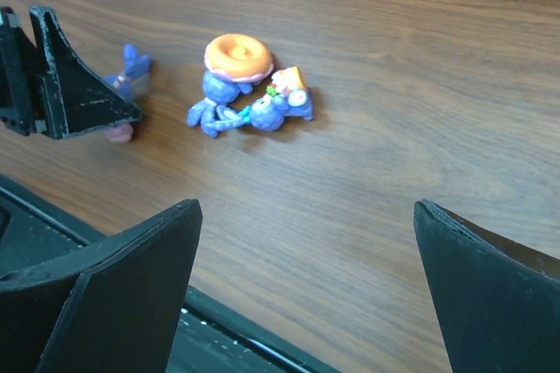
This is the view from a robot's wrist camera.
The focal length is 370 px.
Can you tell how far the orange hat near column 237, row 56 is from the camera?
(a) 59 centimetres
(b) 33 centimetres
b
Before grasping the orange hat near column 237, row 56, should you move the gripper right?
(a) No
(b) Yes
a
